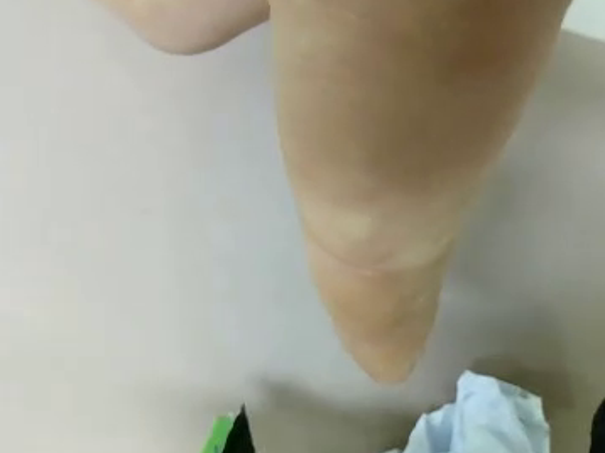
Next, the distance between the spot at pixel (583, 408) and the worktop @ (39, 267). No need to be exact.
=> About 16 centimeters.
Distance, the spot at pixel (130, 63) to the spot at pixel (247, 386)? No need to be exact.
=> About 9 centimeters.
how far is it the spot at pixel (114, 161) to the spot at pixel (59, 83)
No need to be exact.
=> About 3 centimeters.
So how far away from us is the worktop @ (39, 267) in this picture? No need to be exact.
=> About 17 centimeters.
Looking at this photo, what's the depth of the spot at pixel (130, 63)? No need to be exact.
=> About 16 centimeters.
